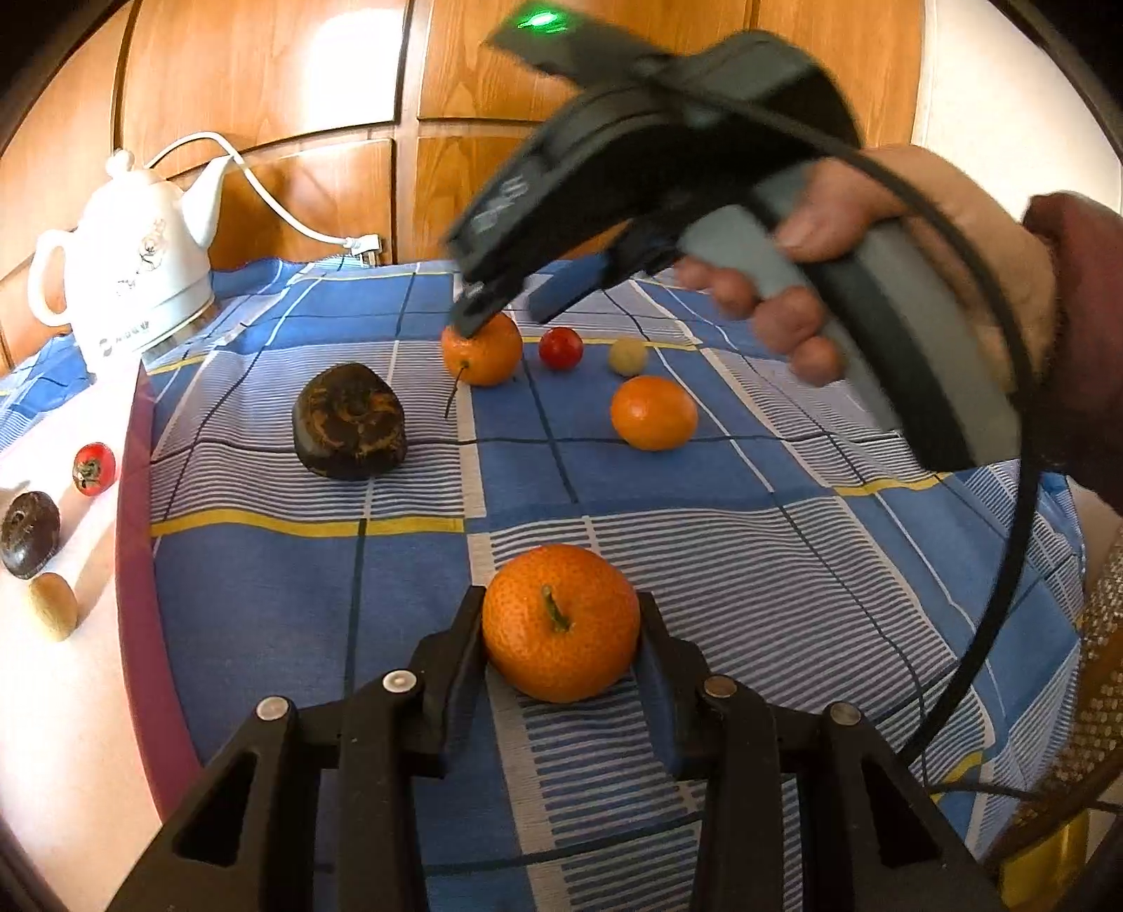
**Question:** The tangerine at (559,609) less wide than 2 inches?
**Answer:** Yes.

**Question:** Estimate how far from the lens the small beige fruit at (629,353) is. Give it in inches.
**Answer:** 9.5

**Question:** Teleop here, how wide is the tomato at (559,349) so I can set the jaws? Give it in inches.
**Answer:** 1.0

**Question:** Okay, the tomato at (559,349) versus the dark brown fruit at (349,419): which one's closer to the camera?
**Answer:** dark brown fruit

**Question:** Quick one: depth of the tangerine at (559,609)? Give it in inches.
**Answer:** 3.7

